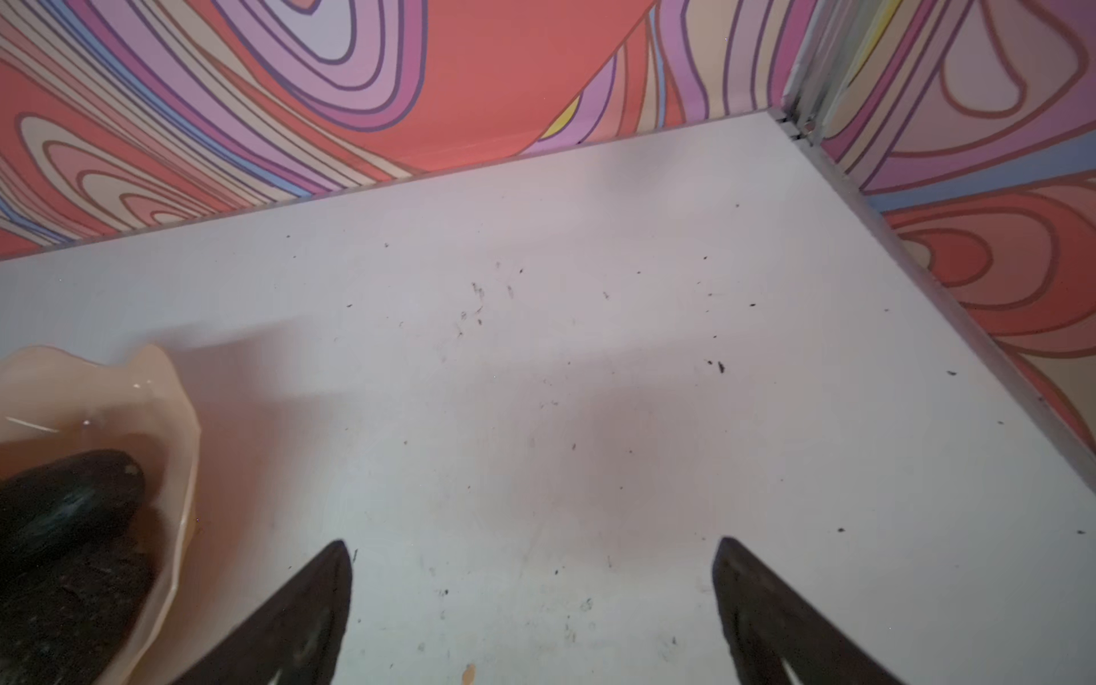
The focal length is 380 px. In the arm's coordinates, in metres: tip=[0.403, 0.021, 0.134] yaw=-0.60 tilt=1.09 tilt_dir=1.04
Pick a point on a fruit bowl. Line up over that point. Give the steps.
Fruit bowl: pixel (74, 405)
Going straight down, the gripper lands at: (553, 597)
Offset right in the image: about -0.293 m
Offset up in the image: about 0.097 m
Image right, in the arm's axes = (cos(yaw), sin(yaw)) = (cos(-0.60), sin(-0.60)) = (0.825, -0.565)
Image up, in the arm's axes = (-sin(yaw), cos(yaw)) = (0.565, 0.825)
Move = offset right * image right + offset up * image up = -0.293 * (0.825, -0.565) + 0.097 * (0.565, 0.825) = (-0.187, 0.246) m
New position = tip + move = (0.403, 0.021) + (-0.187, 0.246) = (0.216, 0.267) m
Length of the move = sqrt((-0.187)^2 + 0.246^2) = 0.309 m
Lined up before the move (within 0.02 m)? 0.309 >= 0.02, so no
